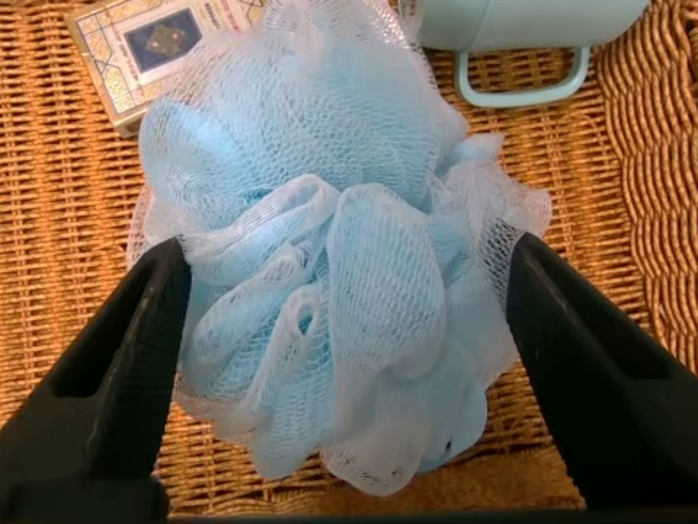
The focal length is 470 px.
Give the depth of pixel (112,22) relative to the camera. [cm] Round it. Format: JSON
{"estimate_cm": 23}
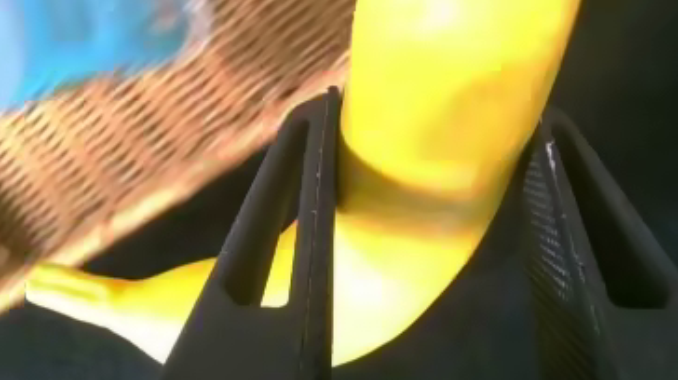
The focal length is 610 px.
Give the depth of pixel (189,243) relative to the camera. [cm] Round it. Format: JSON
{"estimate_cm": 30}
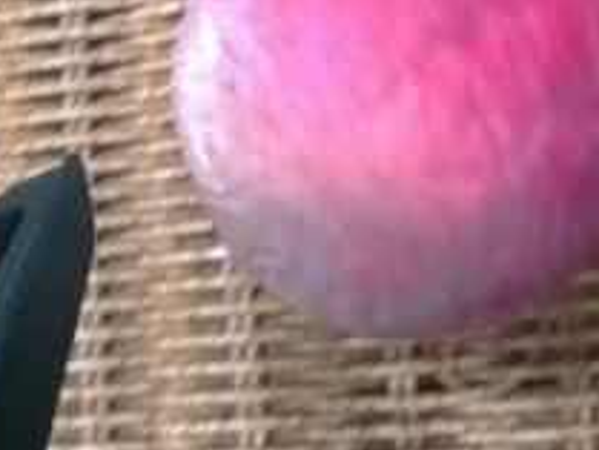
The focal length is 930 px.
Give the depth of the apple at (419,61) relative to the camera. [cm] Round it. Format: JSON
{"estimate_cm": 10}
